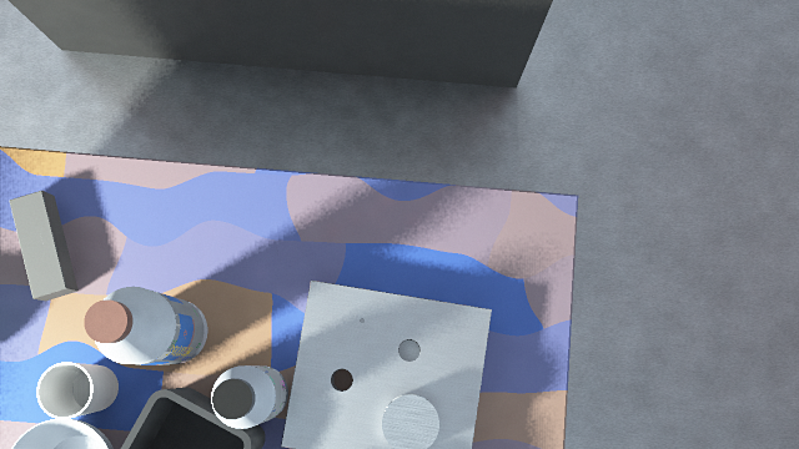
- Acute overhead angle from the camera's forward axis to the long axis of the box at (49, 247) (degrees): 17
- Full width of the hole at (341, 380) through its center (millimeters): 19
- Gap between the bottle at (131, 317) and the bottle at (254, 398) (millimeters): 43
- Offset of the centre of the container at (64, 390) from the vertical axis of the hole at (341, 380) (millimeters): 223
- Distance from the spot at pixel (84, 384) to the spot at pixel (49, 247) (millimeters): 126
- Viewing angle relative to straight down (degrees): 9
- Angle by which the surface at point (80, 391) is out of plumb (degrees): 89
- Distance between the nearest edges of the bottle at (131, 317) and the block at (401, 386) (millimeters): 87
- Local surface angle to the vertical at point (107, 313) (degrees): 90
